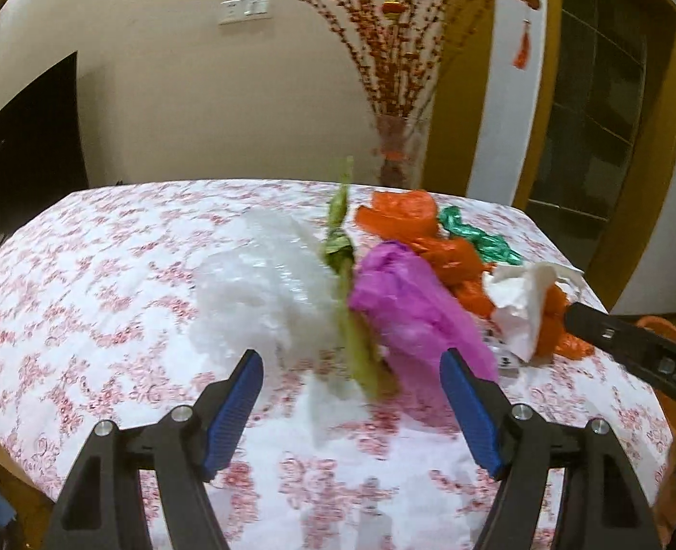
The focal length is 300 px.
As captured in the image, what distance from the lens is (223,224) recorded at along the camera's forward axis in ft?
1.306

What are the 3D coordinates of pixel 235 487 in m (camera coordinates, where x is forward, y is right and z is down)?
(0.137, -0.064, 0.127)

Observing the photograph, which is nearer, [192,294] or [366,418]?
[366,418]

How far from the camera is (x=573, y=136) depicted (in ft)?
3.210

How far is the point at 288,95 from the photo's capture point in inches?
30.99

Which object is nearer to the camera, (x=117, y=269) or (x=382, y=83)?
(x=117, y=269)

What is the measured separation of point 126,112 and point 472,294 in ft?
4.035

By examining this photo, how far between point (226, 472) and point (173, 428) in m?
0.115

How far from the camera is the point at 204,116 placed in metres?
0.818

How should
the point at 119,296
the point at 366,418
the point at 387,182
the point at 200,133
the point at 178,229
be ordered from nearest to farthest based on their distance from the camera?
the point at 366,418 < the point at 119,296 < the point at 178,229 < the point at 387,182 < the point at 200,133

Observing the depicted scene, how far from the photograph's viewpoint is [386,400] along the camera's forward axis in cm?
19.7

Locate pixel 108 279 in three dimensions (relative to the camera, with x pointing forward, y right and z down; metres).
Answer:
(0.283, -0.283, 0.004)

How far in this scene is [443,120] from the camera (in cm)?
78.4

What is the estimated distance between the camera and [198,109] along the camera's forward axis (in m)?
0.801

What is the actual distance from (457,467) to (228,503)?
0.477 feet

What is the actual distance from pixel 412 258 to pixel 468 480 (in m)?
0.173

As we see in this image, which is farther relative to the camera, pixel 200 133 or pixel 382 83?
pixel 200 133

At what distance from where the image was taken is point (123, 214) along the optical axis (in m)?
0.433

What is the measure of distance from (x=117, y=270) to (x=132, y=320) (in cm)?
11.2

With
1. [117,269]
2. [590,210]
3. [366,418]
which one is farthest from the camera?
[590,210]

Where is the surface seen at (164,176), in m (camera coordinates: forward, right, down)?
(0.943, -0.663, -0.375)

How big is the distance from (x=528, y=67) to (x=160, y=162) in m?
1.331

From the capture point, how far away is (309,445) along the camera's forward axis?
0.547 feet
